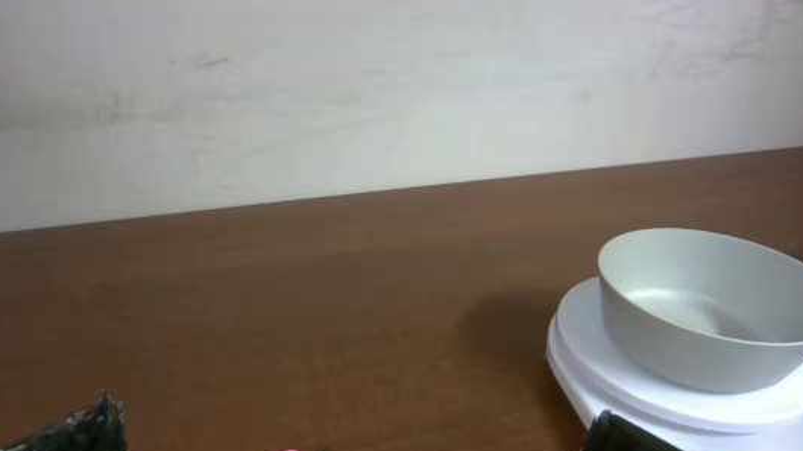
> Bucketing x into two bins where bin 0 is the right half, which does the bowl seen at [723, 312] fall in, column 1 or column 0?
column 0
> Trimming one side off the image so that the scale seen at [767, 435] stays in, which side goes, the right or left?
left
